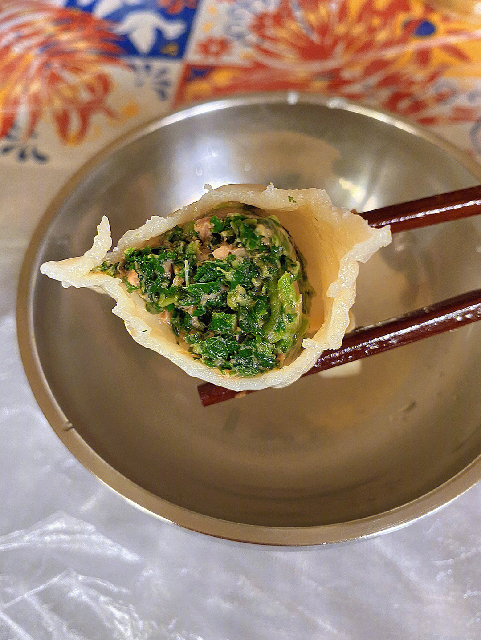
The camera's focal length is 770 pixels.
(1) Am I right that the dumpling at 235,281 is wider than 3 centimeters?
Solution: Yep
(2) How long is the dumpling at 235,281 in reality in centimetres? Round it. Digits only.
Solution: 7
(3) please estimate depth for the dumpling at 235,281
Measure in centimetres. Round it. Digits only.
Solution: 15
